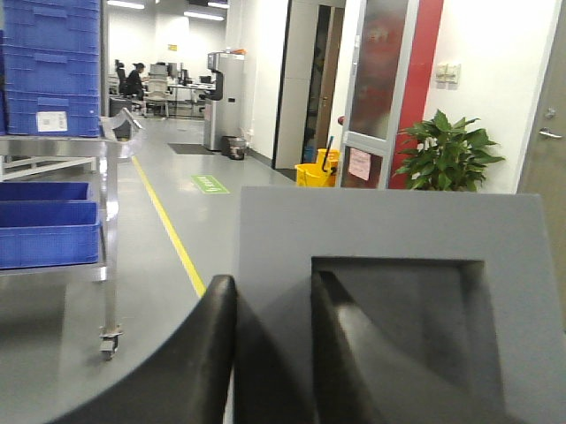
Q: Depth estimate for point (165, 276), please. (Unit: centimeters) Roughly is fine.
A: 247 cm
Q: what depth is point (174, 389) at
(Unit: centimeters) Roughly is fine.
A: 7 cm
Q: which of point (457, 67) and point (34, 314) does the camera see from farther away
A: point (457, 67)
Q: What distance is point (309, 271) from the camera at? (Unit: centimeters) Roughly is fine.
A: 12 cm
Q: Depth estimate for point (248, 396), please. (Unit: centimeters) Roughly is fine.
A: 11 cm
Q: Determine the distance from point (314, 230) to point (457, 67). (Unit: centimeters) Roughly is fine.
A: 315 cm
